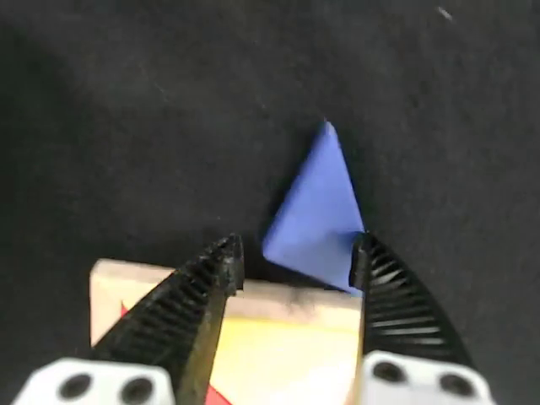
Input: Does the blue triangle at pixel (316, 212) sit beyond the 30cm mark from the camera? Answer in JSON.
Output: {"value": false}
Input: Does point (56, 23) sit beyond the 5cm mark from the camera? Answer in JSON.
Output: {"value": true}
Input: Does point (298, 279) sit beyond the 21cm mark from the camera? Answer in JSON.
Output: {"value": false}
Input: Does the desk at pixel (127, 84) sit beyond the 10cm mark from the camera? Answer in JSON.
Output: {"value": true}
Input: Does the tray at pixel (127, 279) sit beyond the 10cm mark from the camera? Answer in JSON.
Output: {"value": true}
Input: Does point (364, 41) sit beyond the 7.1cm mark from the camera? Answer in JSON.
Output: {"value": true}
